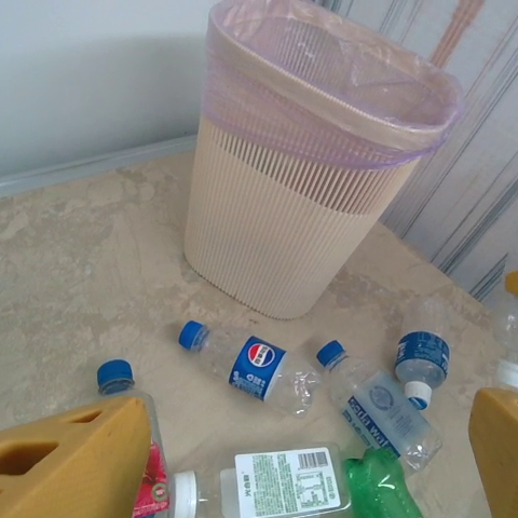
Q: If you convert top-origin pixel y to y-up coordinates using y' = height - y, which has the larger y', the emblem bottle at [255, 366] or the barcode bottle at [285, 478]?
A: the emblem bottle
Q: Suppose the gripper picks items starting from the bottom of the frame and working up. Which of the barcode bottle at [285, 478] or the emblem bottle at [255, 366] does it pick first?
A: the barcode bottle
